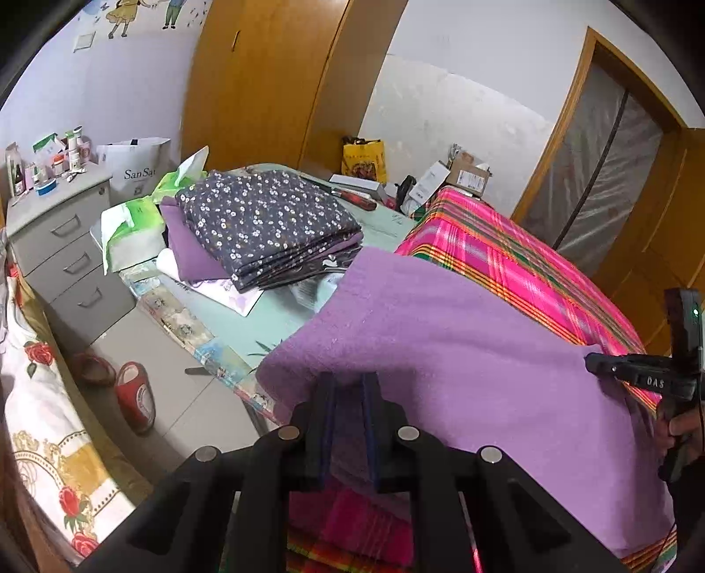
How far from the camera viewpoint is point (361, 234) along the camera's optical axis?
1.537 ft

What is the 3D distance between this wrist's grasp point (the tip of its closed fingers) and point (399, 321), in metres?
0.05

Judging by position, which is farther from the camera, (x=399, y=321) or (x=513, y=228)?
(x=513, y=228)

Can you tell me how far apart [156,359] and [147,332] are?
140 millimetres

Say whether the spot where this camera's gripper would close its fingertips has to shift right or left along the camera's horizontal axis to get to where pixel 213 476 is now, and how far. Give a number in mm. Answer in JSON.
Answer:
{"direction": "left", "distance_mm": 36}

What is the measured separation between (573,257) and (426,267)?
6.317 ft

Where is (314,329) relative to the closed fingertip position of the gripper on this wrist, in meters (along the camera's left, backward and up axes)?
(0.018, -0.008, 0.024)

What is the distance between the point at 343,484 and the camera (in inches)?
3.93

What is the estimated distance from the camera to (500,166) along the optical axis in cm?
110.0

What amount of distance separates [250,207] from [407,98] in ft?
4.25

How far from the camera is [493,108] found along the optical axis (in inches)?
36.77

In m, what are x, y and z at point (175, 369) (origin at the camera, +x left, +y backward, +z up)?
(0.601, -0.775, -0.209)

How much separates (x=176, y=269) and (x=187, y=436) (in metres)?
0.62

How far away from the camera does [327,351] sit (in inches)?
5.12

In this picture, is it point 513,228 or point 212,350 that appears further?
point 513,228

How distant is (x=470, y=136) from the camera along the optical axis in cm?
107.8

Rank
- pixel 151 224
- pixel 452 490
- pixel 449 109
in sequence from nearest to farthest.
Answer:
pixel 452 490 < pixel 151 224 < pixel 449 109

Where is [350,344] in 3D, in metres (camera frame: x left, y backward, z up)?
(-0.001, -0.135, -0.018)

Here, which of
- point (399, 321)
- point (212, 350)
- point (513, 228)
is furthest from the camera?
point (513, 228)

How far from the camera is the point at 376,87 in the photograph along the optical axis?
1.10 m

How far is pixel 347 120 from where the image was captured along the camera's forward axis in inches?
42.89

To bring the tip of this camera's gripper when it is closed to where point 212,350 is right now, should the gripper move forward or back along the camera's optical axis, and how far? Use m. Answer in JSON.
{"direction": "forward", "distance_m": 0.127}

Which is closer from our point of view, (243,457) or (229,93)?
(243,457)

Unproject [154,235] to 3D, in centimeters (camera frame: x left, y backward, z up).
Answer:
(27.6, -29.9, 10.4)

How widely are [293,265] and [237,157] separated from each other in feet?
3.09

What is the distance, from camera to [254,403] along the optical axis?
238 mm

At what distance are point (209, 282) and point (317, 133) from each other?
93.6cm
